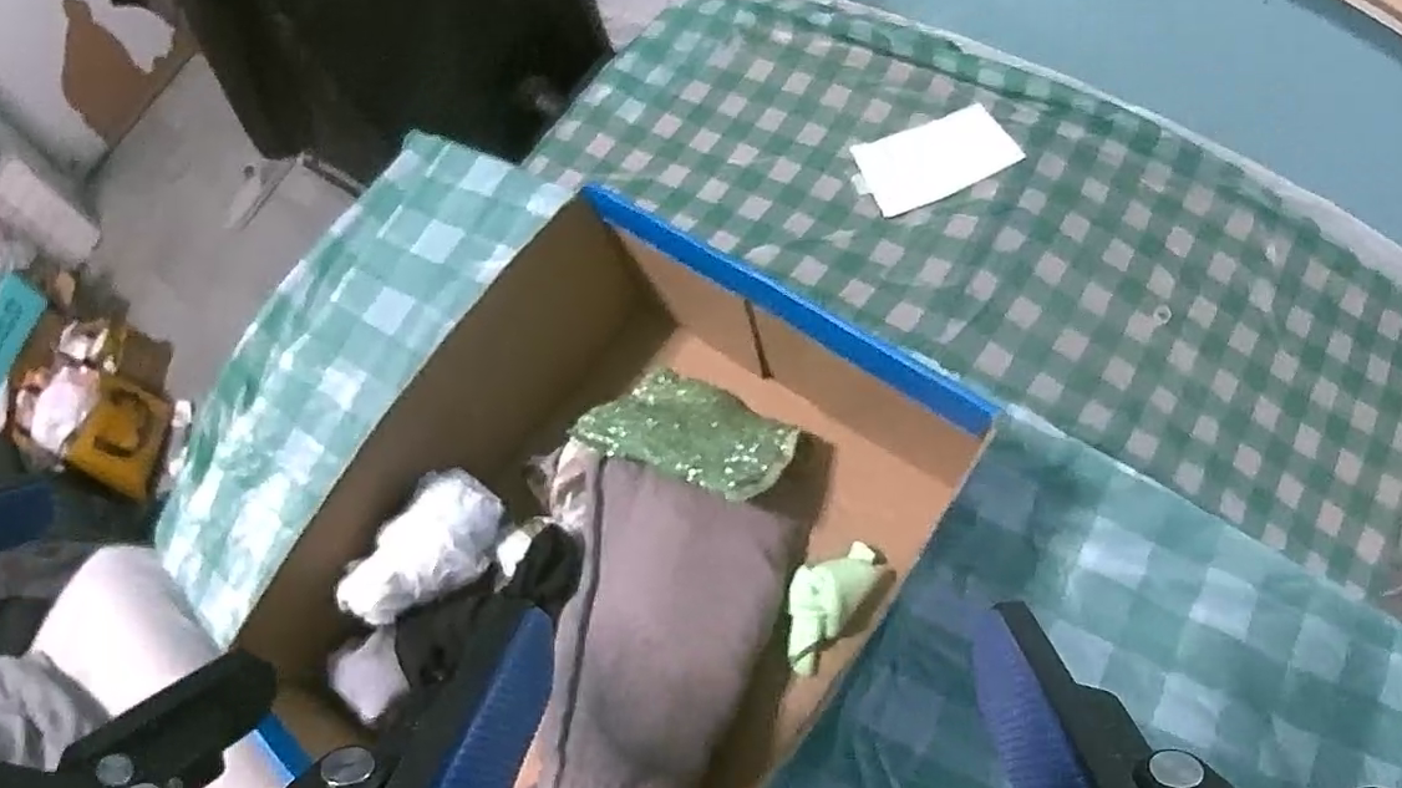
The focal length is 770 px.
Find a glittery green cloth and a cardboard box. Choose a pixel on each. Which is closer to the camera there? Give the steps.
Glittery green cloth: at (690, 436), depth ≈ 37.0 cm
Cardboard box: at (448, 361), depth ≈ 33.5 cm
Compare the depths: 33.5 < 37.0
Answer: cardboard box
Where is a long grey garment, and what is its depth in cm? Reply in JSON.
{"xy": [660, 610], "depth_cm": 32.8}
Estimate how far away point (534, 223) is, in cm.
48.1
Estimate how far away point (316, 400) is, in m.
0.45
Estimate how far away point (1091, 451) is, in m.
0.38
